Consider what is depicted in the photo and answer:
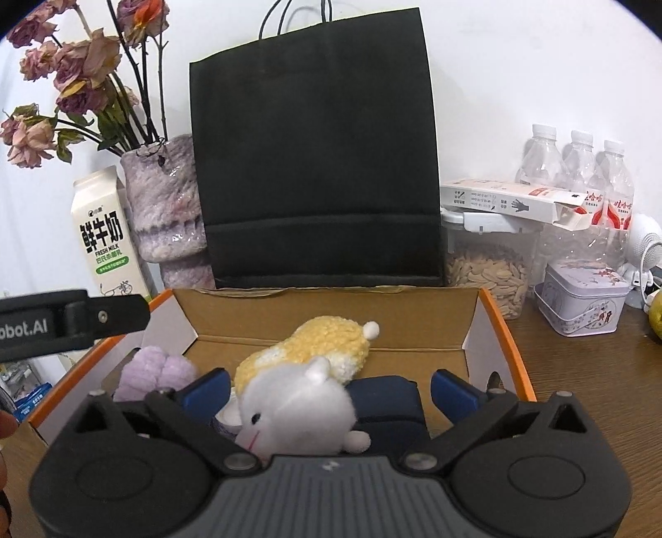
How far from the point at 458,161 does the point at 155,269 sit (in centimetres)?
43.4

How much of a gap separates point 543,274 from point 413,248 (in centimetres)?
18.7

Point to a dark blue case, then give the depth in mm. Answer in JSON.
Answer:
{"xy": [389, 402], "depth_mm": 188}

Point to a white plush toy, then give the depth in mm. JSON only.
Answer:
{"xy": [298, 414], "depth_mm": 130}

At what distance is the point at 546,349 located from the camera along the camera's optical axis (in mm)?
258

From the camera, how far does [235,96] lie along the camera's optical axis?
0.251m

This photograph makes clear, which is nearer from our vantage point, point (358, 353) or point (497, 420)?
point (497, 420)

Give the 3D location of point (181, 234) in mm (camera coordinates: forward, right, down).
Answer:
(328, -178, -77)

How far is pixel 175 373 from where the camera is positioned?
0.204m

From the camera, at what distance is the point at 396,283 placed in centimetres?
30.4

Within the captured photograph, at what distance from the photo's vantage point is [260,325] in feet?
1.039

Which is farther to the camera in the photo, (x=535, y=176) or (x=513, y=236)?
(x=535, y=176)

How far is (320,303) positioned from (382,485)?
0.789 feet

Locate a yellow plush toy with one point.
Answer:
[310, 348]

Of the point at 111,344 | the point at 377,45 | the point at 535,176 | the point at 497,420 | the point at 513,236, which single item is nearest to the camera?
the point at 497,420

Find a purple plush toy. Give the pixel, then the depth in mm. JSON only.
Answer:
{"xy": [155, 371], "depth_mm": 197}

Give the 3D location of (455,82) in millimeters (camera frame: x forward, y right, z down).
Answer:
(286, 152, -266)

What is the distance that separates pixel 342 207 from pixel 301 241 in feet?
0.187

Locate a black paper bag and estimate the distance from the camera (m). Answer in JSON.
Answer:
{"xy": [319, 166], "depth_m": 0.268}

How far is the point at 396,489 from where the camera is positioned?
0.157ft

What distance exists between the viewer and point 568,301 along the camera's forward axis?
0.258m

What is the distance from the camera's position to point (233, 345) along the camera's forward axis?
32.8cm
